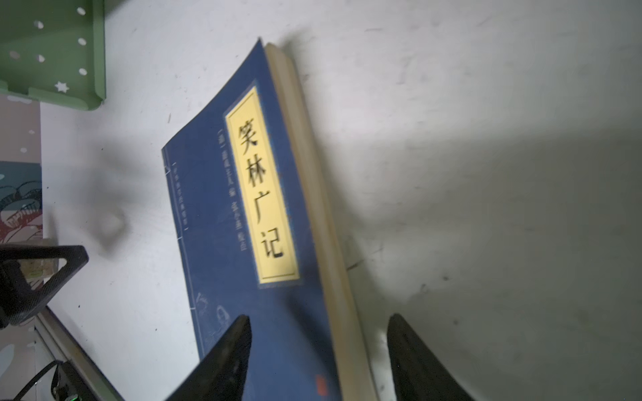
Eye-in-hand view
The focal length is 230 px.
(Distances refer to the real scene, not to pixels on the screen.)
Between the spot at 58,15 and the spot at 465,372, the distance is 42.4 centimeters.
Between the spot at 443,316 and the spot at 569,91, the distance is 8.5 centimeters.
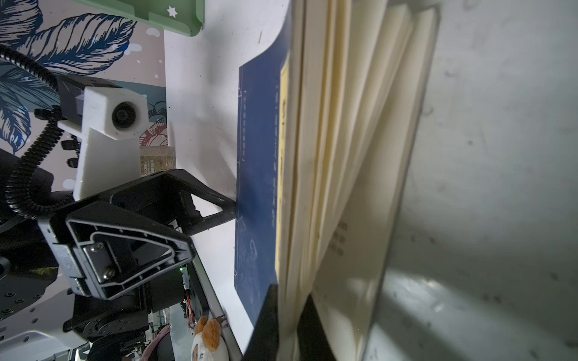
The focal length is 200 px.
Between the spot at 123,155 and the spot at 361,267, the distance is 20.5 centimeters.
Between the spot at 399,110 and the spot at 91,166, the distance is 21.4 centimeters.
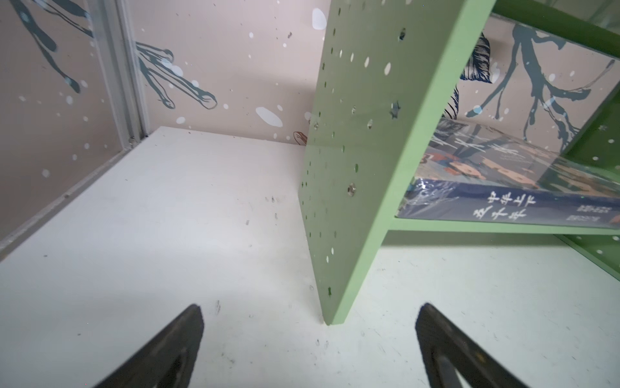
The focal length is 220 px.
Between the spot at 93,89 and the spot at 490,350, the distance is 63.4 centimeters.
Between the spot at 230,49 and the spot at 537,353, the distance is 59.8 centimeters.
